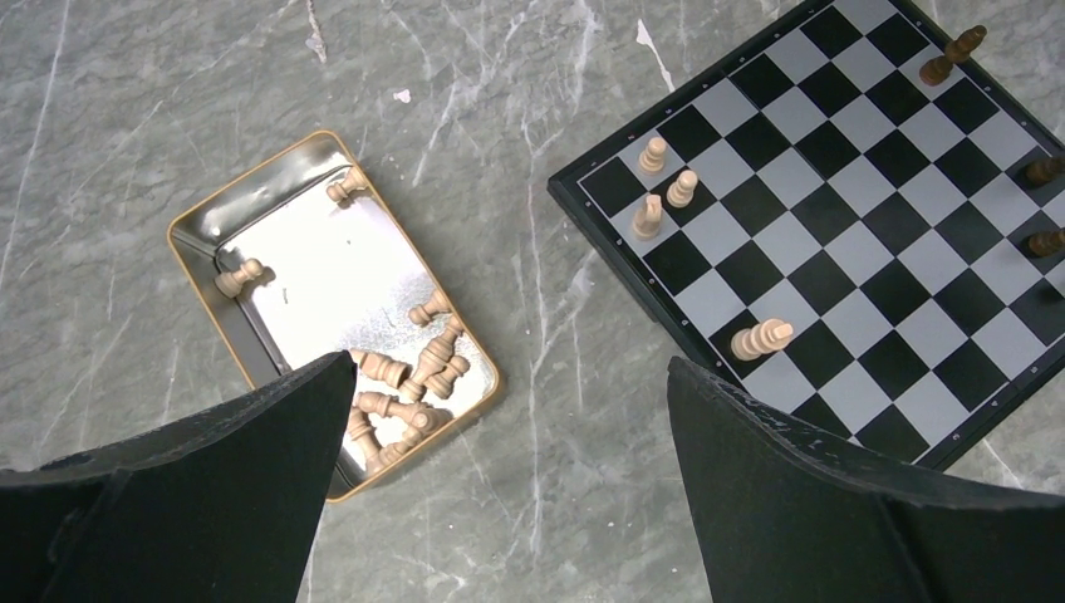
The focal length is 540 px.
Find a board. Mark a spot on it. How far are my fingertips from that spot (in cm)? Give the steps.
Where the fingertips would meet: at (508, 368), depth ≈ 14.9 cm
Board: at (852, 226), depth ≈ 33.9 cm
Ahead = object depth - fingertip depth = 33.9 - 14.9 = 19.0 cm
Right of the fingertips ≈ 20.8 cm
Down from the fingertips ≈ -6.7 cm
Distance = sqrt(ahead^2 + right^2 + down^2) = sqrt(19.0^2 + 20.8^2 + (-6.7)^2) = 29.0 cm
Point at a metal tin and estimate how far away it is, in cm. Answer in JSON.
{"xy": [338, 289], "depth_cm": 35.2}
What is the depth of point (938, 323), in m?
0.33
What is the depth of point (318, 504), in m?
0.12
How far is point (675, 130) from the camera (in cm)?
35.5
